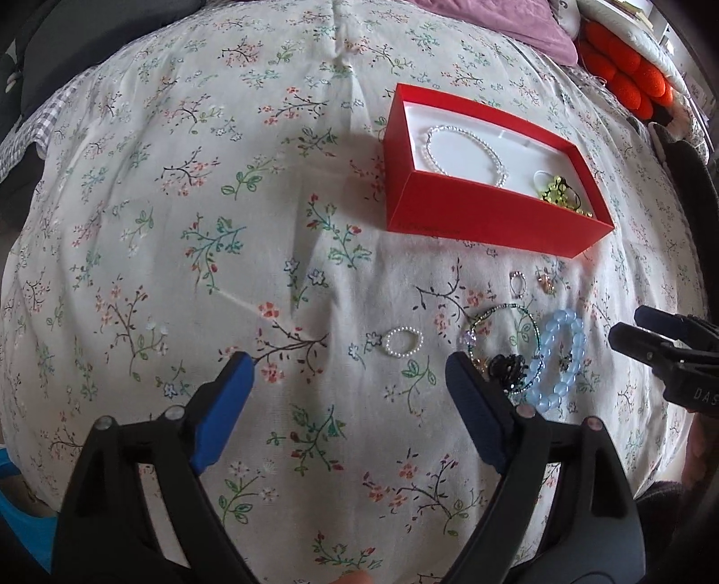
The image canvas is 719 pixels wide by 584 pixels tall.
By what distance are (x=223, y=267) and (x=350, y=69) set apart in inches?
9.23

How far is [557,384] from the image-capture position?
15.0 centimetres

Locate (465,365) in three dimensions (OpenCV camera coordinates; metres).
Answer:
(0.045, 0.032, 0.096)

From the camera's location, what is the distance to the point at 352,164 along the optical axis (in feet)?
0.612

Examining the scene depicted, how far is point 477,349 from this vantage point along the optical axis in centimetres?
15.4

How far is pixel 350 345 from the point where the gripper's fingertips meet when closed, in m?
0.016

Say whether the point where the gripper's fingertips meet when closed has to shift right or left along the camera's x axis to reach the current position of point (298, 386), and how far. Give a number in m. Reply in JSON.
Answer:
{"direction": "left", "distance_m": 0.025}

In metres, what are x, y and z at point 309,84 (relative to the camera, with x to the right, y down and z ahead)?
(-0.036, -0.189, 0.213)

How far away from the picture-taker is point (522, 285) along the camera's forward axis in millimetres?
170

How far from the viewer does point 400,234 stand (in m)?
0.175

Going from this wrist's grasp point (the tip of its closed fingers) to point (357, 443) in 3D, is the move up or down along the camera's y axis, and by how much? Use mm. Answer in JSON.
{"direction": "down", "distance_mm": 50}

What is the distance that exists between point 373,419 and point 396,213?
0.116m

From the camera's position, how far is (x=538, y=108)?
255 mm

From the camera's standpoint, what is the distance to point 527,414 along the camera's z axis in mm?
65

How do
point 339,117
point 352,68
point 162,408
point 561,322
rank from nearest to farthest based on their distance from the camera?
point 162,408 < point 561,322 < point 339,117 < point 352,68

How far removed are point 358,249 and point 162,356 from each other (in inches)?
5.32

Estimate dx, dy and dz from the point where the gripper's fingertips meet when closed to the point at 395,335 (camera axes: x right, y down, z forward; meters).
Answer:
(0.027, -0.005, 0.022)

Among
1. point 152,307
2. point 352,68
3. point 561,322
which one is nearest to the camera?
point 152,307

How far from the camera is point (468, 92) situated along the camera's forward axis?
0.777 feet

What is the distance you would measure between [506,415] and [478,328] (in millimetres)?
98

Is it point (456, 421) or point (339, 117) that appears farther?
point (339, 117)

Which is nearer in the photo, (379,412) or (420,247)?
(379,412)

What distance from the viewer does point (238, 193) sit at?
0.552ft

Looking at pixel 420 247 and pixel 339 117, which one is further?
pixel 339 117

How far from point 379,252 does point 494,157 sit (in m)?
0.114

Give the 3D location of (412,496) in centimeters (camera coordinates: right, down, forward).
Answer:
(3.6, 12.0, 11.8)

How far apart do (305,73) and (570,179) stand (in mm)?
273
